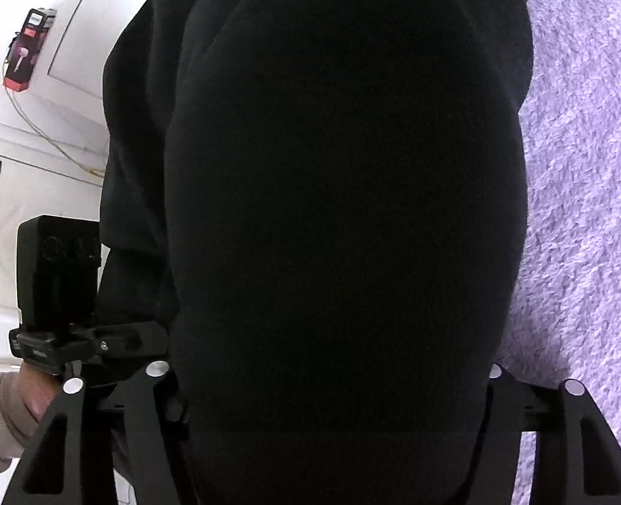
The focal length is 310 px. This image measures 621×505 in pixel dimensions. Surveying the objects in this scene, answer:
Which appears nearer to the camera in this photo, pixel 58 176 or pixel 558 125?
pixel 558 125

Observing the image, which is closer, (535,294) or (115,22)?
(535,294)

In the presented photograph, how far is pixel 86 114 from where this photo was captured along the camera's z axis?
0.66 m

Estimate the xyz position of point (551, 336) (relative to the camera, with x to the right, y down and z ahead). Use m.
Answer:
(0.068, 0.025, 0.068)

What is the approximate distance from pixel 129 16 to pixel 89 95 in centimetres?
24.4

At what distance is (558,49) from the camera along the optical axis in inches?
2.73

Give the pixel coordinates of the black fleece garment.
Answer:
(341, 196)

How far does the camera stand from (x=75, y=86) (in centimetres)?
59.3

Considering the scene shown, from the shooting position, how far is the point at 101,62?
1.916ft

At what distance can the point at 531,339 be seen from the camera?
0.07 m

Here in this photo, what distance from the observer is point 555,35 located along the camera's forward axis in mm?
70

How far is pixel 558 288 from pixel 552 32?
9.7 cm

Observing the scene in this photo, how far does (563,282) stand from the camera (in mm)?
67

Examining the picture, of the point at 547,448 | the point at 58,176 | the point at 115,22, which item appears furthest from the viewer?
the point at 58,176

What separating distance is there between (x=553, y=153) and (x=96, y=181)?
1179mm

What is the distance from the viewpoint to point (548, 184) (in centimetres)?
7.3

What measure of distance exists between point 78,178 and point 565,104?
1.20m

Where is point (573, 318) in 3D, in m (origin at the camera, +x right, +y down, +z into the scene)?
(0.072, 0.020, 0.063)
